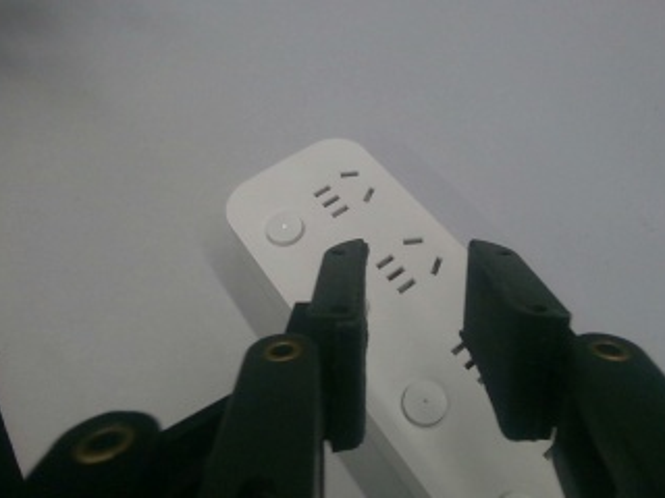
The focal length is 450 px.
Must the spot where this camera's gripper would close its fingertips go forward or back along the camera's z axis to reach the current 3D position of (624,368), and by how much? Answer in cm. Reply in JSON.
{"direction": "back", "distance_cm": 4.6}

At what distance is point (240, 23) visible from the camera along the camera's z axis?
1.000ft

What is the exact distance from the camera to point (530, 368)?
77mm

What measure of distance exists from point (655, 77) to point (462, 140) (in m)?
0.137

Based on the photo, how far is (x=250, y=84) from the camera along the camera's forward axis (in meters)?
0.274

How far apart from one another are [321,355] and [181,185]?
0.184 m

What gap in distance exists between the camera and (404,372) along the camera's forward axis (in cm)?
15.1

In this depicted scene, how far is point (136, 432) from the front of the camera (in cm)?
6.2

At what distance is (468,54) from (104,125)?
22.0cm

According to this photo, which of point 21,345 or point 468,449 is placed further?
point 21,345

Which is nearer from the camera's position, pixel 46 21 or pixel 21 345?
pixel 21 345

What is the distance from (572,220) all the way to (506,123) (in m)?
0.070

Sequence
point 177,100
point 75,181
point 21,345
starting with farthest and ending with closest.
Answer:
point 177,100 → point 75,181 → point 21,345

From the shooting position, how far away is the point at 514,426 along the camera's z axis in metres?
0.081

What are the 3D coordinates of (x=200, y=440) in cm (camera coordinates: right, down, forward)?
(-1.9, 2.8, 6.8)

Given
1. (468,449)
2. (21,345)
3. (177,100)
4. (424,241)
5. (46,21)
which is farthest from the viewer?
(46,21)

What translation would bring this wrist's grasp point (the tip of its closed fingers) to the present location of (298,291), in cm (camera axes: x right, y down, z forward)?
(-3.0, 0.9, 5.7)

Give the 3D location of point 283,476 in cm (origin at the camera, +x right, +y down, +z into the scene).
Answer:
(-0.5, 2.6, 5.1)

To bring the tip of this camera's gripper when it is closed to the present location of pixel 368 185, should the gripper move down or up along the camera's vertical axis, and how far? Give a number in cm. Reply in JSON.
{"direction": "up", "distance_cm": 3.3}

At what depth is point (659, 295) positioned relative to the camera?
191mm

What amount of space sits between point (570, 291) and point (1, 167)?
291 millimetres

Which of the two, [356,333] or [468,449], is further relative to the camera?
[468,449]

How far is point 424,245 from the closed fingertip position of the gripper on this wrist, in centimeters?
6.6

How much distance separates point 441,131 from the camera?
24.7 centimetres

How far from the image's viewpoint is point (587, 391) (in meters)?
0.063

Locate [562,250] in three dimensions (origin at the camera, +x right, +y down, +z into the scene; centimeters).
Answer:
(10.9, 0.0, 20.6)

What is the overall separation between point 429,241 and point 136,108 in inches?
7.55
